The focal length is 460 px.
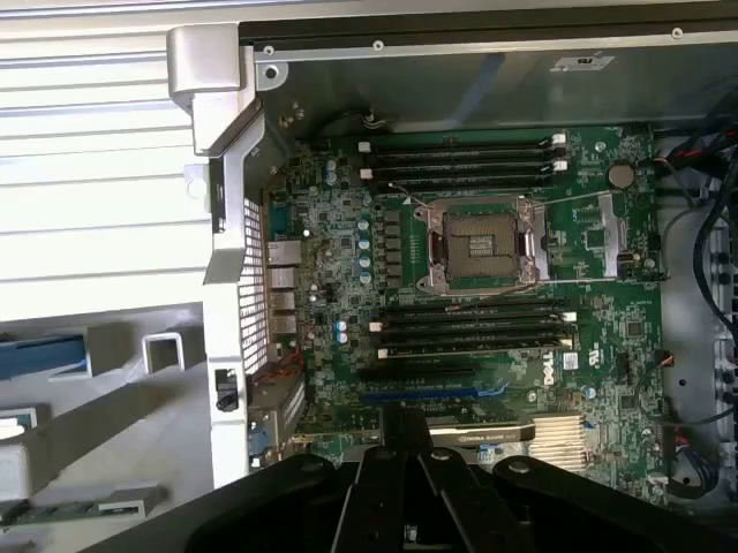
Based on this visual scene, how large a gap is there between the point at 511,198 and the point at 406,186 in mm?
83

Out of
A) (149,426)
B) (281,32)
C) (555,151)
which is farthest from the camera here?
(149,426)

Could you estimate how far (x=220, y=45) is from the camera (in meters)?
0.20

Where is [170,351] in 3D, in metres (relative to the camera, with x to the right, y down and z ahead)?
(-0.154, 0.055, 0.351)

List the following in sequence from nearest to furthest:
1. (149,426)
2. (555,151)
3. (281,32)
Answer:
(281,32)
(555,151)
(149,426)

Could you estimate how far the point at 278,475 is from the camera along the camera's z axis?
97mm

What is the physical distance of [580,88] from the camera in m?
0.28

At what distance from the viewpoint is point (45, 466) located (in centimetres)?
24.8

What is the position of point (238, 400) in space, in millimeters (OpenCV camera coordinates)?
(-60, 55, 209)

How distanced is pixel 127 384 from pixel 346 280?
0.20 meters

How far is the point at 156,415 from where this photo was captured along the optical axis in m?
0.37

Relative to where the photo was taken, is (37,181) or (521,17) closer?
(521,17)

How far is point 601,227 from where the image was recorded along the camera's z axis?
0.36 meters

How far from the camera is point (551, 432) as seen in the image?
0.35 m

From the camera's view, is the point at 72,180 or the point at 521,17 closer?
the point at 521,17

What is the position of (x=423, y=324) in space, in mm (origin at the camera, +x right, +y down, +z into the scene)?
(43, 33, 352)

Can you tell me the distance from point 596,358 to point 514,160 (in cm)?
17.1

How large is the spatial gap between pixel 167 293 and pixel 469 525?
0.35 meters

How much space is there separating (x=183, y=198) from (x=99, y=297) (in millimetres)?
109

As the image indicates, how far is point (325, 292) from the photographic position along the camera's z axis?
0.36 metres

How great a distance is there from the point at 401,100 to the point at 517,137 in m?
0.12

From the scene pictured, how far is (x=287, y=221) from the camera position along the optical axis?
14.03 inches

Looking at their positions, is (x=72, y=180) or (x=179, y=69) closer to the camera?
(x=179, y=69)
